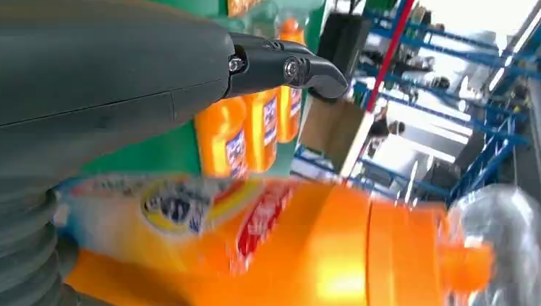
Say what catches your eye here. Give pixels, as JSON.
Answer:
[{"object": "bottle", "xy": [317, 257]}]

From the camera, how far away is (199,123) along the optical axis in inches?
17.49

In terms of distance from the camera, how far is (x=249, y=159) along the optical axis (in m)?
0.581

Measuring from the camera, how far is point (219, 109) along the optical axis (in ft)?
1.393

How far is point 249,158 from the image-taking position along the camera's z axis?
57.9 cm
